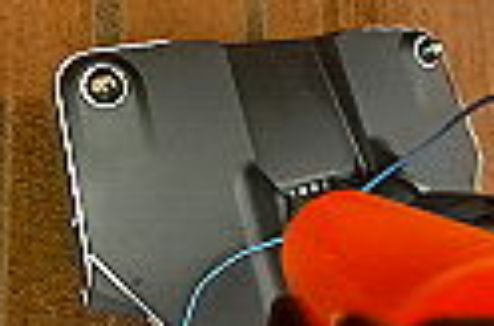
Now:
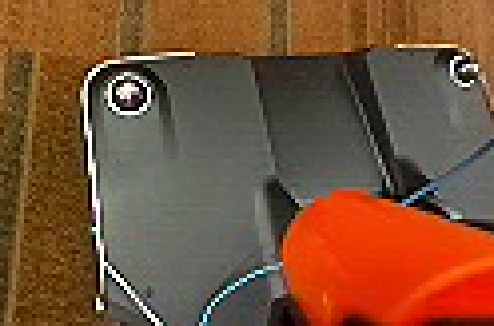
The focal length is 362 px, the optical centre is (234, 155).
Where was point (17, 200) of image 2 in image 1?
[0, 253]
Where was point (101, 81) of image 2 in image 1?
moved
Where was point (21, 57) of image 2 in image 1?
out of view
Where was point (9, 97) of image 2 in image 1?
out of view
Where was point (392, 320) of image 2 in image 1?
on the gripper
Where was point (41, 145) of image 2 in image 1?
[21, 193]
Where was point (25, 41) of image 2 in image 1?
out of view
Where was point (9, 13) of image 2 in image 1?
out of view
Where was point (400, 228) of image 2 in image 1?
on the gripper
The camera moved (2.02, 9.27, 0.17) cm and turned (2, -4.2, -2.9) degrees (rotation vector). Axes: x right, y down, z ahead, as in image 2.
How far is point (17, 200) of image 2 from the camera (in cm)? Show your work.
Match in image 1: (0, 253)
Lens distortion: small
With the camera's turn undone = (0, 253) rotated by (-2, 4.2, 2.9) degrees = (29, 251)
Disparity in y = 251 - 200 = 51 px
Pixels from centre = 251 - 155 = 96 px
Depth = (focal length * move down - pixels from centre * move ahead) / disparity = (362 * 9.27 - 96 * 0.17) / 51 = (3355.74 - 16.32) / 51 = 3339.42 / 51 = 65.5 cm
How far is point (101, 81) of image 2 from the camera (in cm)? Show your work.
Match in image 1: it moved, so can't triangulate
Depth by eye ~ 43.4 cm
